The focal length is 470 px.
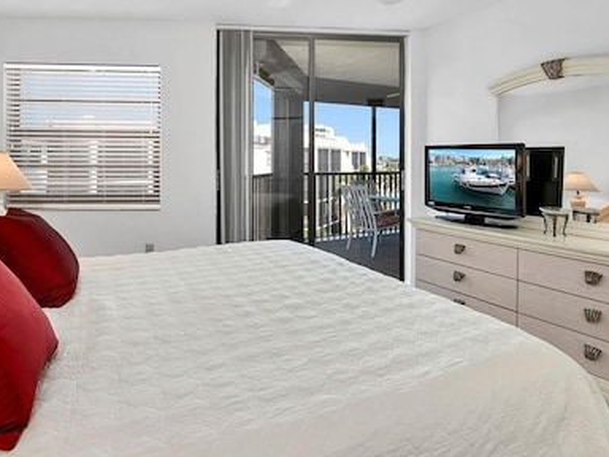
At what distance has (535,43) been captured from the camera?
3.34m

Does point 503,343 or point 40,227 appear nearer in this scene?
point 503,343

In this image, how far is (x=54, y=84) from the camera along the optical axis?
12.1 feet

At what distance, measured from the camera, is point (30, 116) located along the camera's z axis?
3675 mm

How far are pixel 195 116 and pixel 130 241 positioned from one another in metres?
1.20

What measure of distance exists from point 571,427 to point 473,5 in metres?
3.27

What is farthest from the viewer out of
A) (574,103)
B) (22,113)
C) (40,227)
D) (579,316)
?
(22,113)

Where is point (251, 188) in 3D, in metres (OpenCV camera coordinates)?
(-0.50, -0.38, 4.25)

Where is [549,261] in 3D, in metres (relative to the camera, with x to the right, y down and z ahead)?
(1.36, 0.17, 2.74)

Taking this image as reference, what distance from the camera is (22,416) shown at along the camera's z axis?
0.88 meters

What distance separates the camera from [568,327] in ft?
8.79

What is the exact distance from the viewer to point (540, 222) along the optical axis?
3282 millimetres

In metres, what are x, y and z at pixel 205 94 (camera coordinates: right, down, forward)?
(-0.86, -1.16, 3.89)

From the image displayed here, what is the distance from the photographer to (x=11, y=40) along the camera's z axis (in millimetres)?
3501

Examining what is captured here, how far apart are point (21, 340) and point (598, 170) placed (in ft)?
10.4

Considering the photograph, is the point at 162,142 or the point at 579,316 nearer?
the point at 579,316

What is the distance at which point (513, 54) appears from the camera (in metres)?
3.51

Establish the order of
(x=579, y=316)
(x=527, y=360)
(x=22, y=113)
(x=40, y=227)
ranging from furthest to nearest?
(x=22, y=113), (x=579, y=316), (x=40, y=227), (x=527, y=360)

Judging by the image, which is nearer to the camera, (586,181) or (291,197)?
(586,181)

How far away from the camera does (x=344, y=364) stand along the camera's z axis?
121 centimetres

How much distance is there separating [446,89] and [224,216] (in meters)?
2.25

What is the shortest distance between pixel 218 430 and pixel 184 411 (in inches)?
4.0

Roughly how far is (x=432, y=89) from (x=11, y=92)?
362 cm
